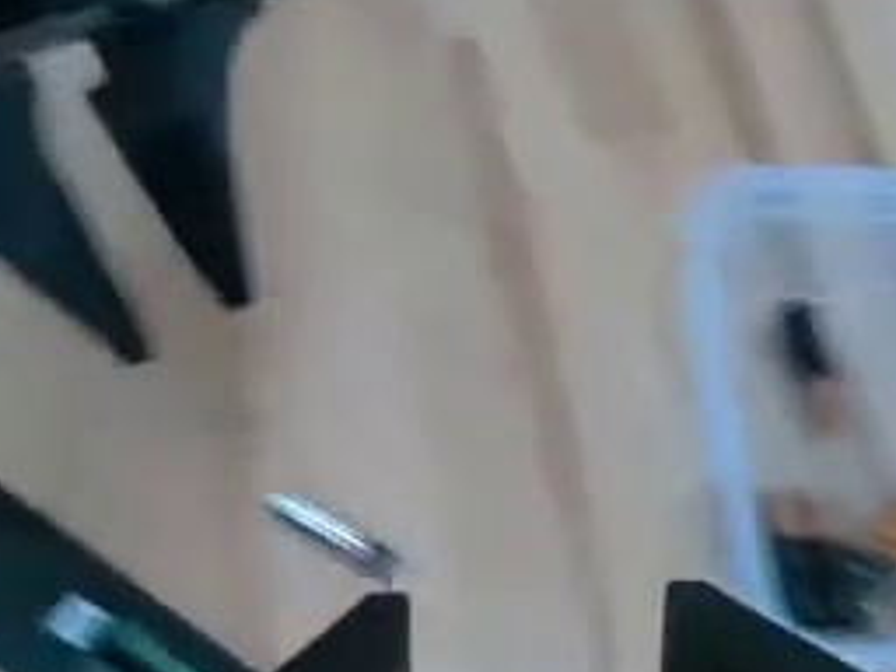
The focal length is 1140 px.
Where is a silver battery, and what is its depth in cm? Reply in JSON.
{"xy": [334, 537], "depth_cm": 36.9}
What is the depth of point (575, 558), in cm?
38.0
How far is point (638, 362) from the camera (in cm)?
41.4
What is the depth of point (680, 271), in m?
0.43
